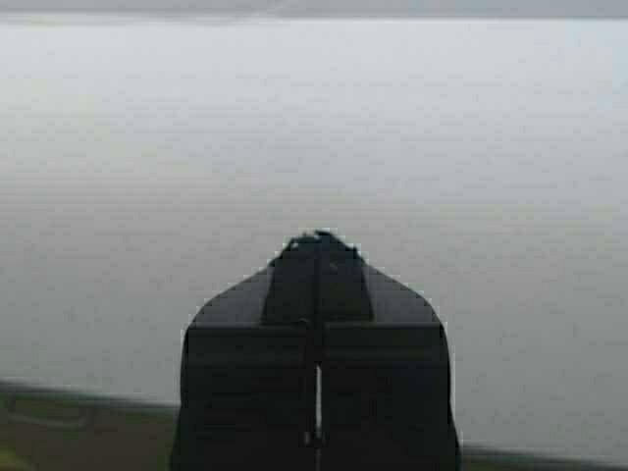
Q: please estimate depth for the surface at x=187, y=308
Use m.
A: 0.55
